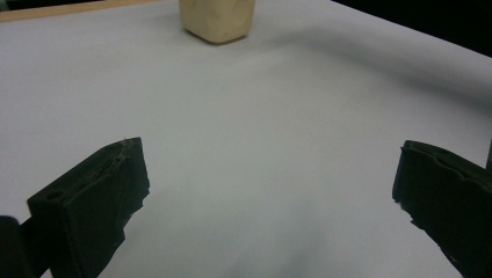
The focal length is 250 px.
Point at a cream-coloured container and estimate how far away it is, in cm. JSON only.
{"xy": [217, 20], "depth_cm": 31.2}
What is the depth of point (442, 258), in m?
0.162
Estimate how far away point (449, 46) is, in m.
0.463
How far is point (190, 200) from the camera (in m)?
0.168
